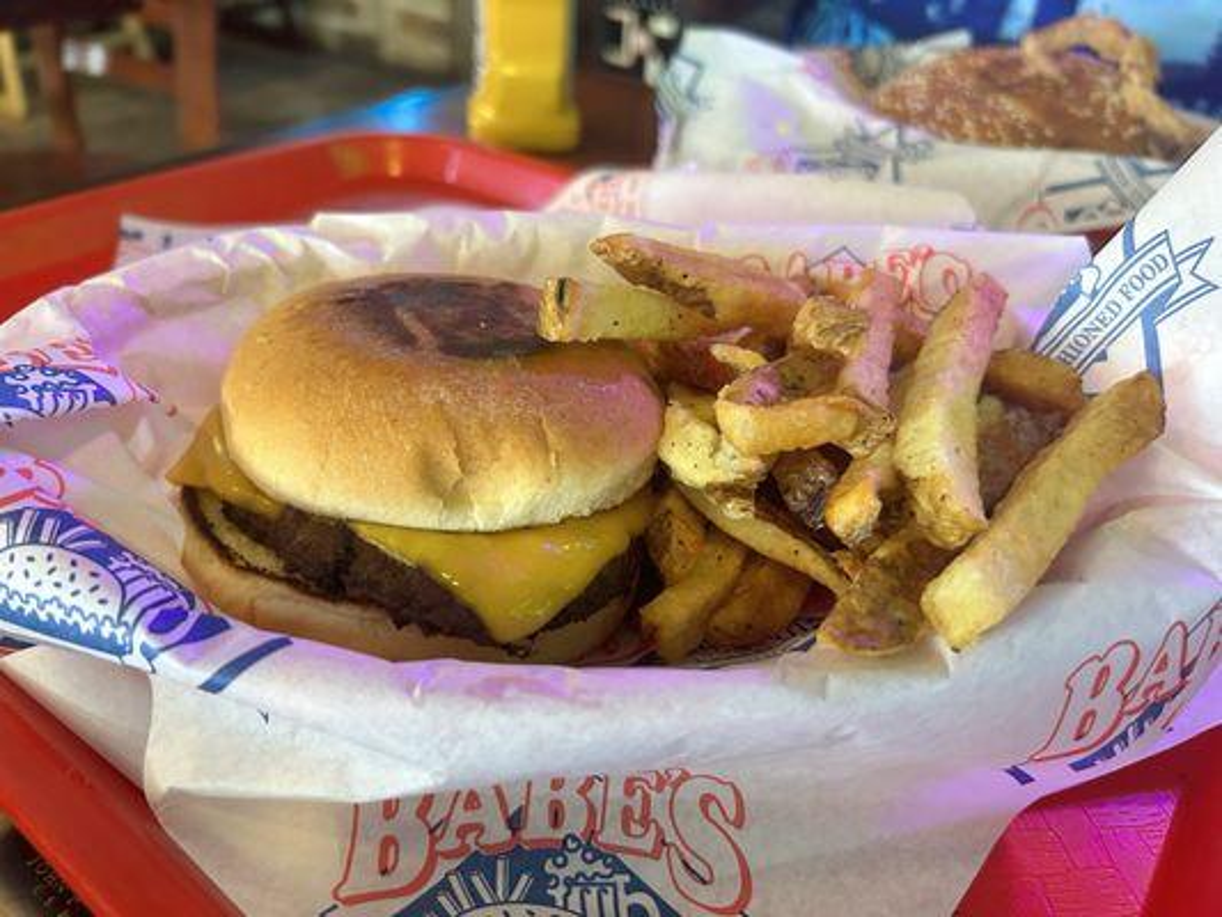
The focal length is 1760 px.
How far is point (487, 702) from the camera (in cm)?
35.9
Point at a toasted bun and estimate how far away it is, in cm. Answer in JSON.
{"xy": [363, 617], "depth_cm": 40.3}
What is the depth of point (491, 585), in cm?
40.0
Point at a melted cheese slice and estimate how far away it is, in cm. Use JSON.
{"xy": [461, 558], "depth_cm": 40.2}
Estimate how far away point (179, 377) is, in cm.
48.8
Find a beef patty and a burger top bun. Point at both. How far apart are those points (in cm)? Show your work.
Beef patty: pixel (381, 571), depth ≈ 40.3 cm
Burger top bun: pixel (436, 409), depth ≈ 41.5 cm
Gap across the image ≈ 3.9 cm
Depth gap = 41.5 - 40.3 = 1.2 cm
Distance = sqrt(gap across the image^2 + depth gap^2) = sqrt(3.9^2 + 1.2^2) = 4.1 cm
